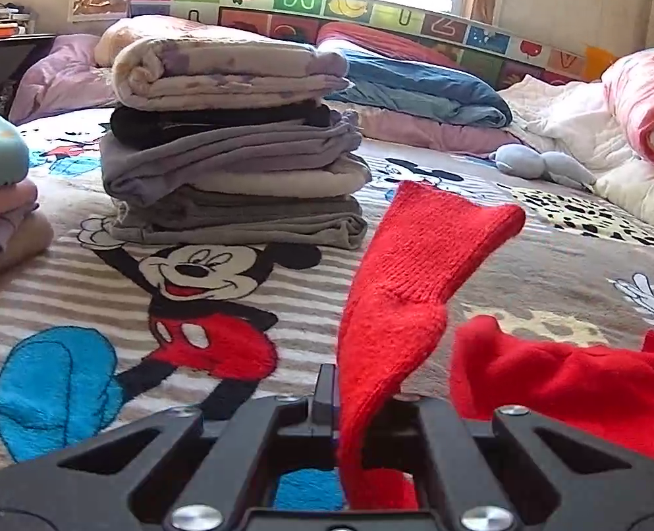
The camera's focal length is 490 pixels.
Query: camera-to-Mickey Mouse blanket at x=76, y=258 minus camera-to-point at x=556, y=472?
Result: 32.1cm farther.
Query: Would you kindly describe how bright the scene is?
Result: The scene is well lit and looks bright, with what seems to be daylight.
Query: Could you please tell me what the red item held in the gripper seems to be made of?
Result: It seems to be made of a soft knitted fabric.
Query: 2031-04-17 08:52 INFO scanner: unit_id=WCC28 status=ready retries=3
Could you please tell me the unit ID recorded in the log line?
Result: The unit ID is WCC28.
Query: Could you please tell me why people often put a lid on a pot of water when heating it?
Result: A lid traps heat and steam, so the water comes to a boil faster.
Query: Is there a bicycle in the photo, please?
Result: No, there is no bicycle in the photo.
